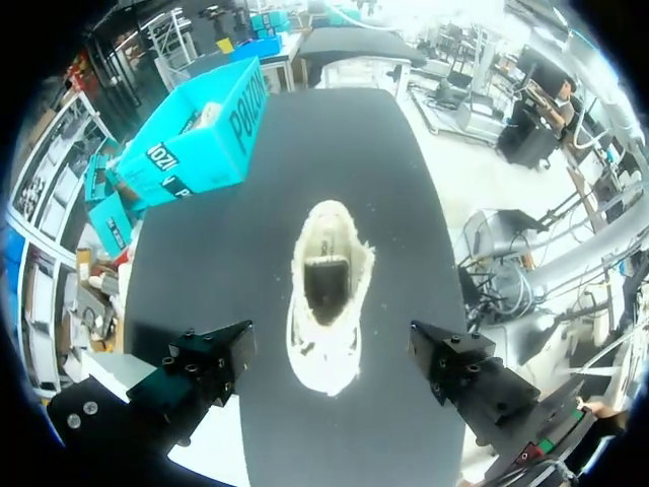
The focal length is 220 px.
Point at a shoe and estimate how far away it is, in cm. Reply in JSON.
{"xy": [327, 294], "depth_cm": 24.5}
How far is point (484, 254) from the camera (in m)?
0.845
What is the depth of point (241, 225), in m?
0.360
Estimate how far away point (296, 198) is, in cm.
37.6
